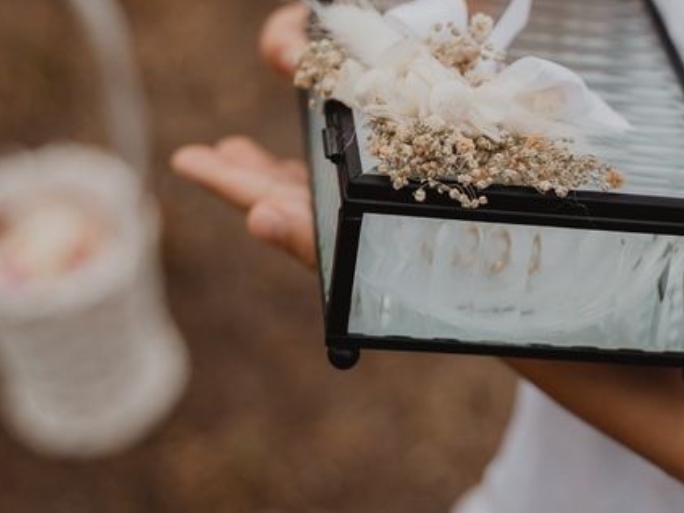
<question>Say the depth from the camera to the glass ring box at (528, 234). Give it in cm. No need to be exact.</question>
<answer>63 centimeters</answer>
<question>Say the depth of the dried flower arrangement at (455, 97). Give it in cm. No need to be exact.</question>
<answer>62 centimeters</answer>
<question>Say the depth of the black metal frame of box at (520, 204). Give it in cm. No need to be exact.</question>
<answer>61 centimeters</answer>
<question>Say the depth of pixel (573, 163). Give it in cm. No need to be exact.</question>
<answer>62 centimeters</answer>
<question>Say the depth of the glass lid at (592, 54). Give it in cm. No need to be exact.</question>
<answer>72 centimeters</answer>
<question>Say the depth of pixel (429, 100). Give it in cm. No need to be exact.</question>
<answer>62 centimeters</answer>
